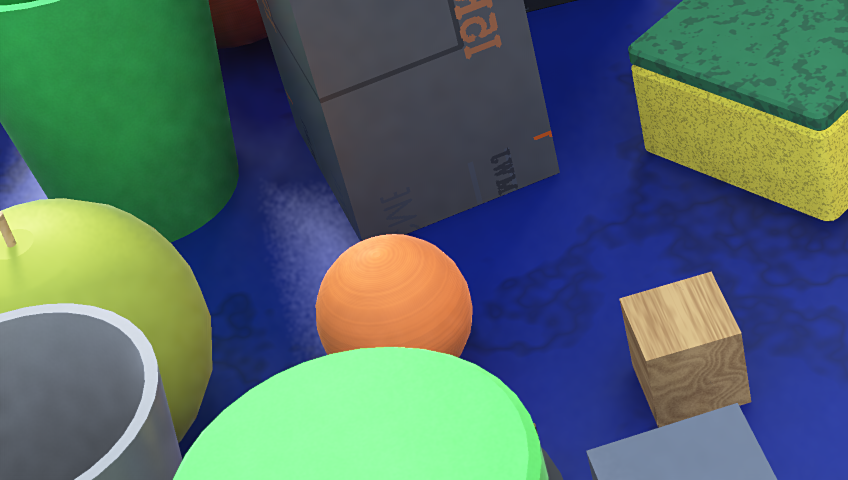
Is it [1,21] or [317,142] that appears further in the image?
[317,142]

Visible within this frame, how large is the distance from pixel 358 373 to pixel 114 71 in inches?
8.28

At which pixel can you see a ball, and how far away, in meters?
(394, 298), 0.516 meters

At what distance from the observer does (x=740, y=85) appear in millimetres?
551

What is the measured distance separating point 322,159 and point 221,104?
0.04 meters

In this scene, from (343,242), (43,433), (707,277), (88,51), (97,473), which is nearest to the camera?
(97,473)

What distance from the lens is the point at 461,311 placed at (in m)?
0.53

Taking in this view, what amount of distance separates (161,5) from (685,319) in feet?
0.58

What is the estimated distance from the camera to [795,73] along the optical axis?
0.55 metres

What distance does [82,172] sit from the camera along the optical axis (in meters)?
0.59

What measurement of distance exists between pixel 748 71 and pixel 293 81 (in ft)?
0.46

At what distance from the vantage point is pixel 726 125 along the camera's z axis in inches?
22.17

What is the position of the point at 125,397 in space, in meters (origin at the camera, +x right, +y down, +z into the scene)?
(-0.070, 0.037, 0.459)

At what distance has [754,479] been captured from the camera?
1.459 ft

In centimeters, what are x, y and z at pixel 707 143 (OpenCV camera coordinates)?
(8.3, -2.8, 57.5)

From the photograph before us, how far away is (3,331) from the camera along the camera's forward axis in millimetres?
454

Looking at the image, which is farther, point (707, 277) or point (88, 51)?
point (88, 51)

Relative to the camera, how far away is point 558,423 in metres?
0.52
